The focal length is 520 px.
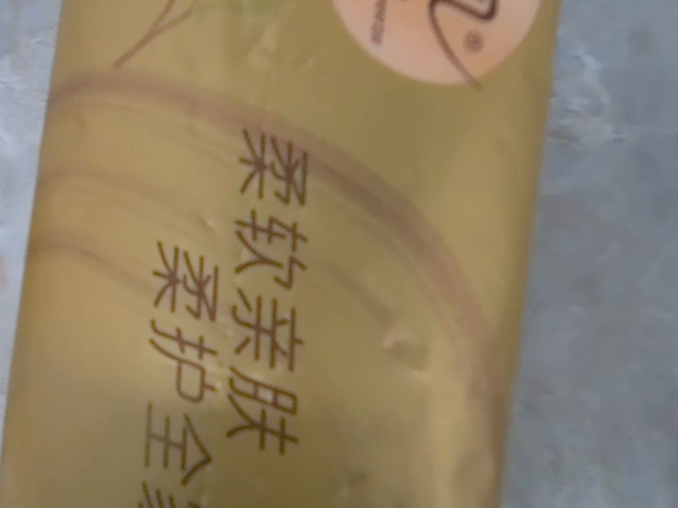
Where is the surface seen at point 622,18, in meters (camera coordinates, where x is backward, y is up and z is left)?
(-0.178, 0.065, -0.081)

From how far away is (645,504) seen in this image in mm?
162

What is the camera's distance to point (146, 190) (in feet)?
0.223

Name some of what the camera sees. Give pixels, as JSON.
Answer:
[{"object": "gold pack", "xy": [278, 306]}]

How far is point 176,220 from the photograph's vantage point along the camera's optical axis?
6.8 cm

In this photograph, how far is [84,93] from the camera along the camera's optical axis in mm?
70

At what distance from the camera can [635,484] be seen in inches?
6.39

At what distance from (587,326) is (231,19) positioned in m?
0.136

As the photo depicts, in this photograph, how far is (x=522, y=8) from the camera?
0.076 metres

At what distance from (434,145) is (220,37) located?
0.105 feet

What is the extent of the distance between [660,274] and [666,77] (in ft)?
0.179

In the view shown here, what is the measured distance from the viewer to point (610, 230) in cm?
17.0

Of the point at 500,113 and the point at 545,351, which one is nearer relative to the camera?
the point at 500,113

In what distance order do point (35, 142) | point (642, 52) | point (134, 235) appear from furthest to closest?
point (642, 52) > point (35, 142) > point (134, 235)

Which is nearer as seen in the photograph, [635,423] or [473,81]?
[473,81]

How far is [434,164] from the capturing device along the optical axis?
0.072 metres

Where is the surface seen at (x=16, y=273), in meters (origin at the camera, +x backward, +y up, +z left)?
(-0.147, -0.006, 0.102)
